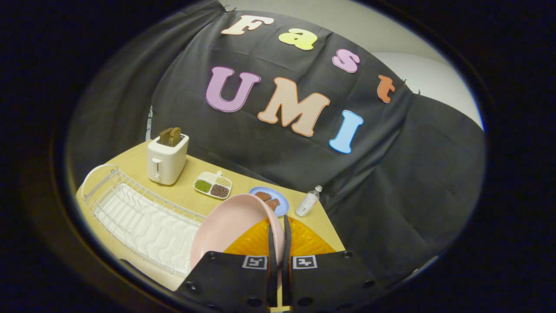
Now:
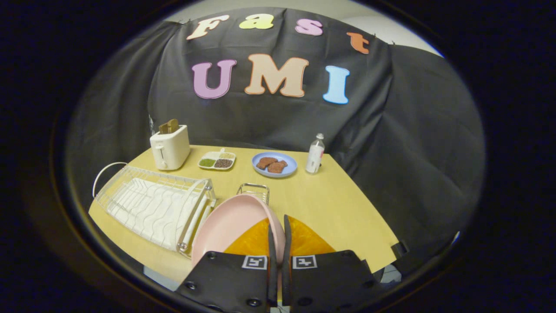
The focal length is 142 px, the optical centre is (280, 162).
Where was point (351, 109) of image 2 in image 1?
[350, 160]
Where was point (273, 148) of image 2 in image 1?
[267, 179]
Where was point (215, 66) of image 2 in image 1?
[237, 76]
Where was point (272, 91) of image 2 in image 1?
[283, 124]
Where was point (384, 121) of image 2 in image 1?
[375, 174]
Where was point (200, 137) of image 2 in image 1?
[196, 146]
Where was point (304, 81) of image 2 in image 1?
[318, 121]
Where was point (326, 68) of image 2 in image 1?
[344, 112]
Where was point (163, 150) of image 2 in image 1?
[160, 164]
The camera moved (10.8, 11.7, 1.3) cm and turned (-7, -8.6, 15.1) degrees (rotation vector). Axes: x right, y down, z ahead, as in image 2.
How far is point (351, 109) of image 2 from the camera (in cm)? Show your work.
In image 1: (350, 160)
Lens distortion: too large to triangulate
Estimated depth ≈ 78.8 cm
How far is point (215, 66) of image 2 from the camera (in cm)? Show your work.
In image 1: (237, 76)
Lens distortion: too large to triangulate
Estimated depth ≈ 61.5 cm
